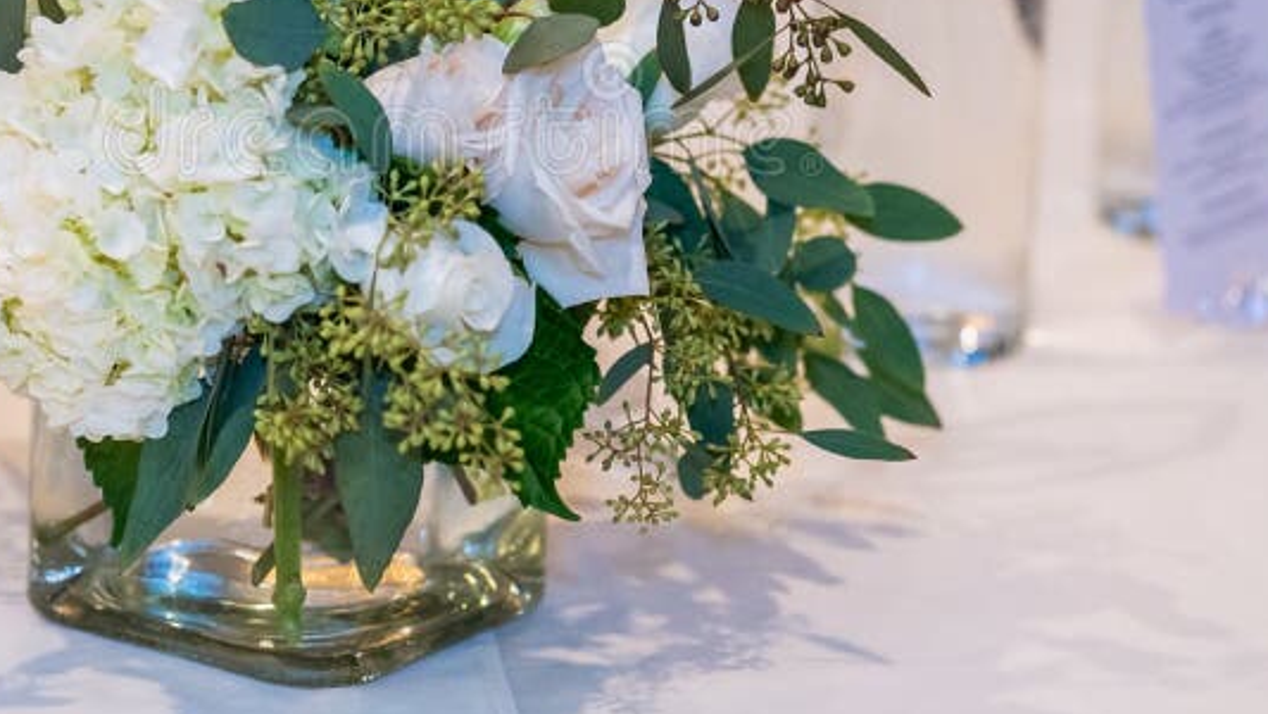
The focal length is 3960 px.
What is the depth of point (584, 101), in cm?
108.4
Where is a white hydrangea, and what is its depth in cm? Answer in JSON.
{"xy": [129, 208], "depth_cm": 106.8}
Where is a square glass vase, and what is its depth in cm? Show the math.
Location: (234, 579)
Edge pixels: (29, 560), (538, 589)
Apparent size = sqrt((538 - 29)^2 + (589 - 560)^2) = 510 px
Actual size: about 15.0 cm
Depth = focal length * actual size / apparent size = 3960 * 15.0 / 510 = 116.5 cm
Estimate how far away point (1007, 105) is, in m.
1.381
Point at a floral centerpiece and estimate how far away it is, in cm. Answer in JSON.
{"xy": [331, 227], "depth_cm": 107.9}
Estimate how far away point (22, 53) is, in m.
1.091
